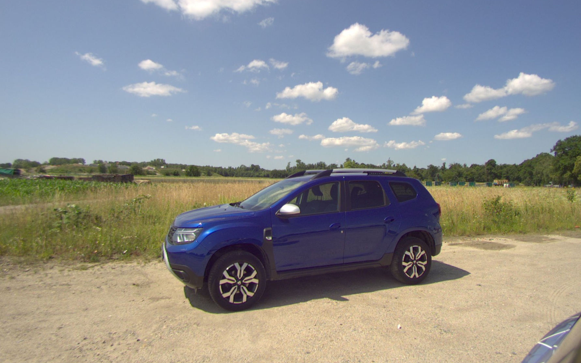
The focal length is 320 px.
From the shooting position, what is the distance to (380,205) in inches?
185

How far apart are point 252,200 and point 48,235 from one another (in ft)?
13.7

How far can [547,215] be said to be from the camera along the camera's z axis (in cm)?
1156

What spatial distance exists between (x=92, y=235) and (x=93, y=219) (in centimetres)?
142

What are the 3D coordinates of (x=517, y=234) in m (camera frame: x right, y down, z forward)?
(6.66, 1.51, 9.55)

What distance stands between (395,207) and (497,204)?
8539 mm

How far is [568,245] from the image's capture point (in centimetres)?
792

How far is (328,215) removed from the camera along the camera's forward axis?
4.32 metres

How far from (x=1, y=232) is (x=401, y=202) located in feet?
26.0

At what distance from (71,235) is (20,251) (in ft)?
2.81

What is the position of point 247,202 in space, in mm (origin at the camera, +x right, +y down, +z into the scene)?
(-635, 305, 4798)

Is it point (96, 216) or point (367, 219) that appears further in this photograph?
point (96, 216)

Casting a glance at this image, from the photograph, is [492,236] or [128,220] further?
[492,236]

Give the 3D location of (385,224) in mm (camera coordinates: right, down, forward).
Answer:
(1351, 584, 4628)

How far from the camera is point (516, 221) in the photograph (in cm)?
1065

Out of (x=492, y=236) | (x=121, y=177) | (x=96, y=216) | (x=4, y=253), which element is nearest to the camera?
(x=4, y=253)

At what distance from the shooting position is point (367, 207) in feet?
15.1

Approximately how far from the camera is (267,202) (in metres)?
4.32

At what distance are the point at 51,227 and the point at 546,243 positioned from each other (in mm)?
11858

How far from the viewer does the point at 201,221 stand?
3734 mm

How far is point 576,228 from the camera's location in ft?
35.8

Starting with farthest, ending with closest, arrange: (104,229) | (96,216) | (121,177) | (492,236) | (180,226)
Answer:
(121,177), (492,236), (96,216), (104,229), (180,226)

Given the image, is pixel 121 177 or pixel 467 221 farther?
pixel 121 177
